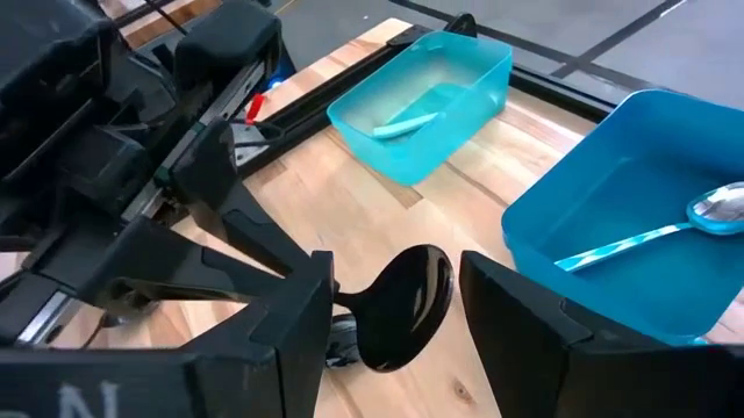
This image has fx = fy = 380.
<question>the move, not forward, that aims the claw at the spoon seen at x=399, y=308? Give it in millimetres.</question>
<answer>1mm left and 17mm down</answer>
<question>does the gripper need to shift right to line up with the light-blue handle seen at x=582, y=260
Reply YES or NO.</question>
<answer>YES</answer>
<question>How far must you still advance to be level with the light-blue handle seen at x=582, y=260? Give it in millimetres.</question>
<answer>157mm</answer>
